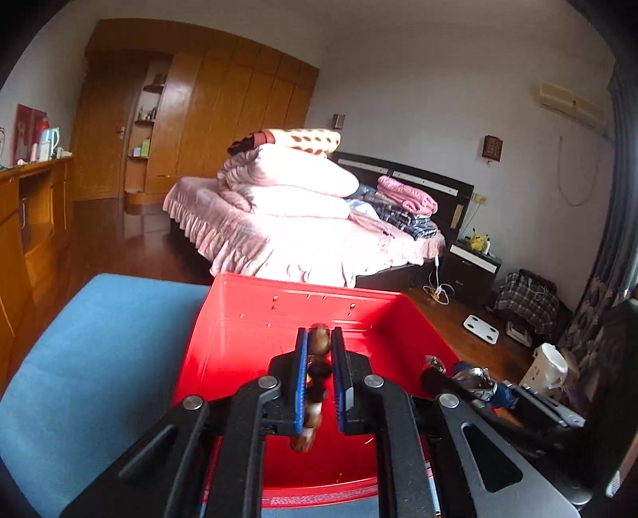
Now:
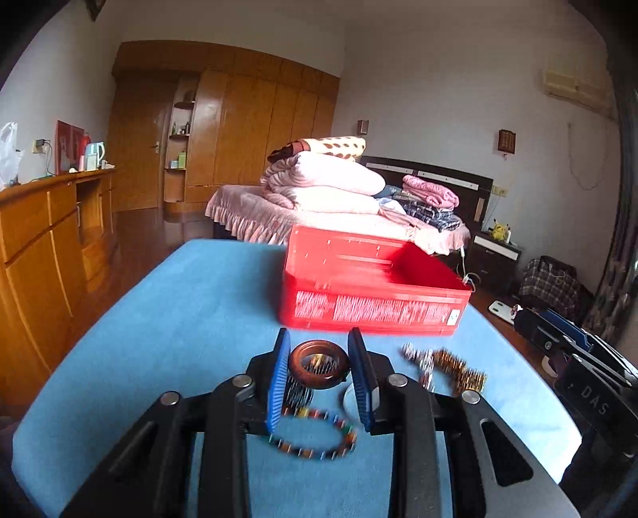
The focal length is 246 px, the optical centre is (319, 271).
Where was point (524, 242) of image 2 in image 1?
[503, 254]
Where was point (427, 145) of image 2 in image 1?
[405, 145]
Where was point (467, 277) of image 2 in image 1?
[440, 288]
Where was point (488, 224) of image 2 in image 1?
[465, 233]
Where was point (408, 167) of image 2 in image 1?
[383, 166]
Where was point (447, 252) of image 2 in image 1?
[421, 261]
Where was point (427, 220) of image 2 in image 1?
[401, 226]
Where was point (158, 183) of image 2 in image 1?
[120, 172]
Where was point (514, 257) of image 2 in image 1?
[493, 270]
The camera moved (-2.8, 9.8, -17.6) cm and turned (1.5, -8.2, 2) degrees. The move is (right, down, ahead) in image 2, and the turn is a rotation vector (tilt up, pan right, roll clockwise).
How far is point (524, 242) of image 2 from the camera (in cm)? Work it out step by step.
Same point in image 1: (503, 254)
Lens distortion: too large to triangulate
Estimated depth ≈ 177.5 cm
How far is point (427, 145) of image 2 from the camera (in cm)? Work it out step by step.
Same point in image 1: (405, 145)
Lens distortion: too large to triangulate
Estimated depth ≈ 246.2 cm
